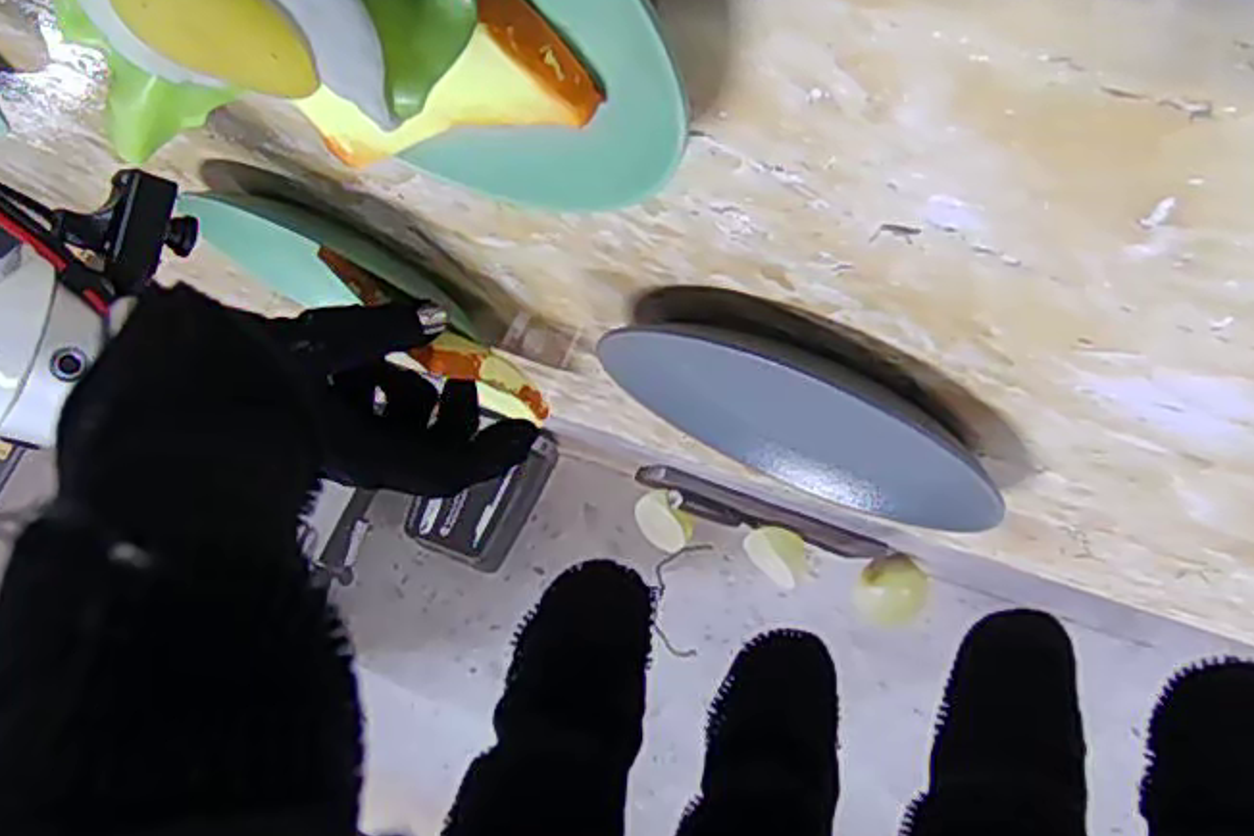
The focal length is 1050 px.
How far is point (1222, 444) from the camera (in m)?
0.315
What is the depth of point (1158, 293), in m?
0.250
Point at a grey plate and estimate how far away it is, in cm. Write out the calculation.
Location: (781, 408)
Opposite edges: (605, 339), (1002, 502)
Size in pixels = sqrt((1002 - 605)**2 + (502 - 339)**2) = 429 px
Physical size ~ 16.7 cm
Distance from the camera = focal length * physical size / size in pixels = 1050 * 16.7 / 429 = 40.9 cm
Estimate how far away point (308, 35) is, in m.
0.215
